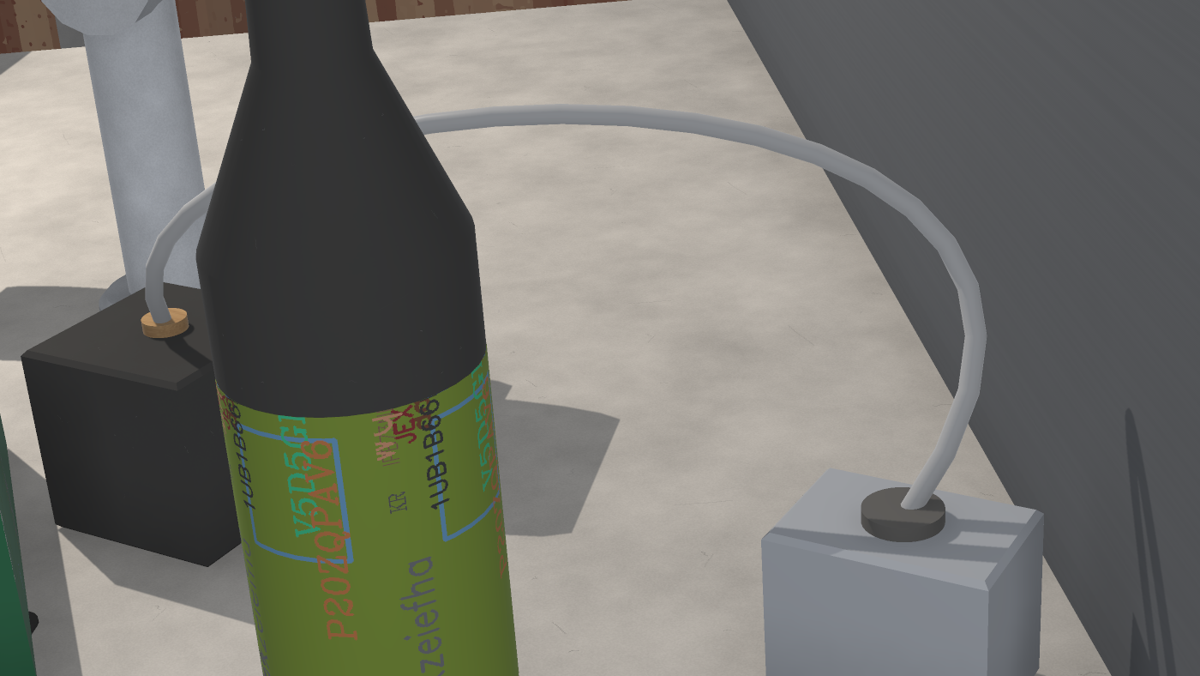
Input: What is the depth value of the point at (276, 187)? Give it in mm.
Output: About 498 millimeters.
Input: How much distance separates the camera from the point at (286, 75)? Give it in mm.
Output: About 496 millimeters.
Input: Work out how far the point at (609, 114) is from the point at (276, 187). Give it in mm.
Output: About 165 millimeters.
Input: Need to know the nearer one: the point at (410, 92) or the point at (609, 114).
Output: The point at (609, 114).
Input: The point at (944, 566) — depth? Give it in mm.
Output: About 590 millimeters.
